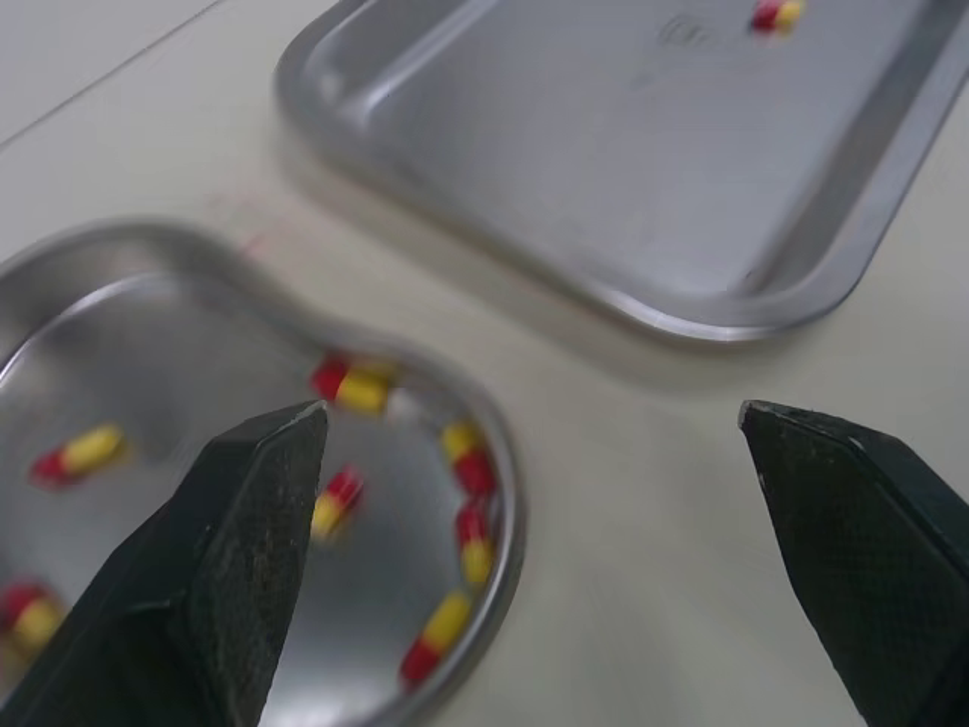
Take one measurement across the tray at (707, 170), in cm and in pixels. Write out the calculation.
Physical size: about 18.8 cm
Edges: (352, 170), (916, 170)
Size in pixels = 916 - 352 = 564 px
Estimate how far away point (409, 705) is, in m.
0.132
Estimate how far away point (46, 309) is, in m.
0.187
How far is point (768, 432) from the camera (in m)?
0.092
